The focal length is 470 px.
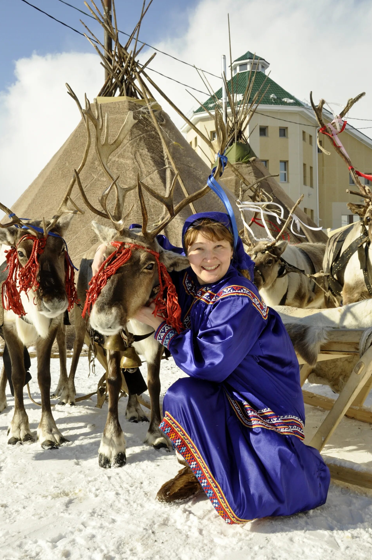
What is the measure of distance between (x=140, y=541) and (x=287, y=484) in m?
0.63

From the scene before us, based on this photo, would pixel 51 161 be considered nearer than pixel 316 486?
No

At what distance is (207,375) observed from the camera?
1.97 meters

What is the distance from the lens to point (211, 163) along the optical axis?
5.70m

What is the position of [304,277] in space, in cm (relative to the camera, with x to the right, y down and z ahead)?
(132, -2, 517)

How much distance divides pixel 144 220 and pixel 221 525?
152cm

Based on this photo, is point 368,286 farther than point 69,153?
No

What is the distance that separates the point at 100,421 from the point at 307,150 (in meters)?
18.9

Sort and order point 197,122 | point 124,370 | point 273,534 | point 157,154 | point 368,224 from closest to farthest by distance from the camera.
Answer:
point 273,534 → point 124,370 → point 368,224 → point 157,154 → point 197,122

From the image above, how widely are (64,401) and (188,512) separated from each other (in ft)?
6.93

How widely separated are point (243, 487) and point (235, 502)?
7cm

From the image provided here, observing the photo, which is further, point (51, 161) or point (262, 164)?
point (262, 164)

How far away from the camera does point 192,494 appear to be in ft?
7.29

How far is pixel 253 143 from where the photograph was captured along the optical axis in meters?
19.4

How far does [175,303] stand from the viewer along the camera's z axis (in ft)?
7.43

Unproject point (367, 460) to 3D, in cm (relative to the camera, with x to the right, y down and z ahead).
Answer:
(107, 106, 272)

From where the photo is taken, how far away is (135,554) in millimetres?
1774

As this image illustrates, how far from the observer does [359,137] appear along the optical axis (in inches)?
838

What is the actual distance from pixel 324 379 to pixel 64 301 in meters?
1.97

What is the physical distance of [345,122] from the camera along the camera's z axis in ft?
14.2

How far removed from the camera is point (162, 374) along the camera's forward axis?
15.8ft

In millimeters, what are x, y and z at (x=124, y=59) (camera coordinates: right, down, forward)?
(-1048, -3736, 7923)

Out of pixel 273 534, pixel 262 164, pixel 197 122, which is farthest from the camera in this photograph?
pixel 197 122
